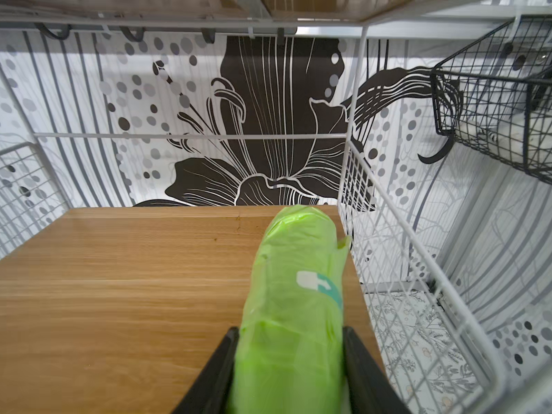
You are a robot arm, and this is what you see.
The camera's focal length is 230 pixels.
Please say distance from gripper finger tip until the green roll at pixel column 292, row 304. I estimate 1.5 centimeters.
